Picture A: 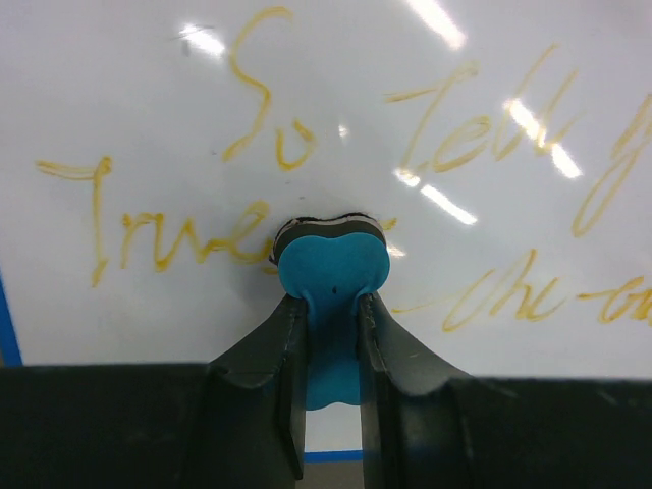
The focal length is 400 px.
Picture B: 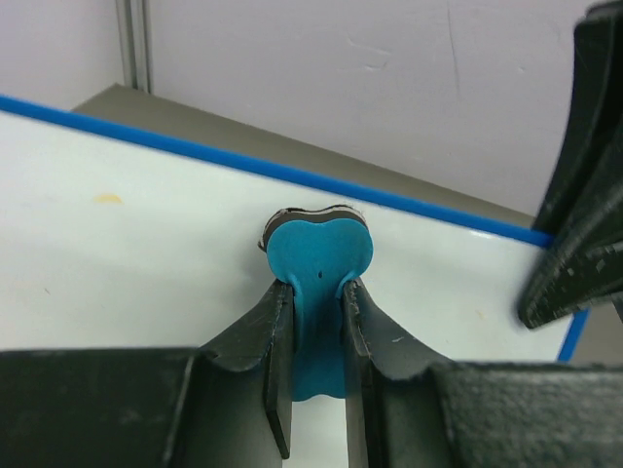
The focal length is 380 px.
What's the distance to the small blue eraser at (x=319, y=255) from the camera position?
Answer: 12.9 cm
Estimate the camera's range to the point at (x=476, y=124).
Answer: 52.5 cm
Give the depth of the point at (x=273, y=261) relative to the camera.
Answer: 12.9 cm
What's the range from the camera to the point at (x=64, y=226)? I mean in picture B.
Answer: 14.6 cm
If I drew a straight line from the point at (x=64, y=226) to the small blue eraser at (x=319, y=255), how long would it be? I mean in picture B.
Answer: 10.0 cm
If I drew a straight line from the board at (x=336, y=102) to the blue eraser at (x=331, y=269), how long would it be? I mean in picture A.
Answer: 5.0 cm
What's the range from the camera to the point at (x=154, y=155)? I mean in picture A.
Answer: 11.8 cm
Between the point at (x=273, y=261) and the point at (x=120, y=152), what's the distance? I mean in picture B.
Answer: 7.3 cm
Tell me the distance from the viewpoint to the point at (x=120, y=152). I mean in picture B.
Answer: 14.2 cm
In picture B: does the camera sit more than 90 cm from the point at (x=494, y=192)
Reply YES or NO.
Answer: NO
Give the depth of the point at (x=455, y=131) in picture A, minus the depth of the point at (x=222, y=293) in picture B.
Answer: -2.9 cm
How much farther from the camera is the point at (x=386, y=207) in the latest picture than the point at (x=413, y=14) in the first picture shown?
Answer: 4.2 cm
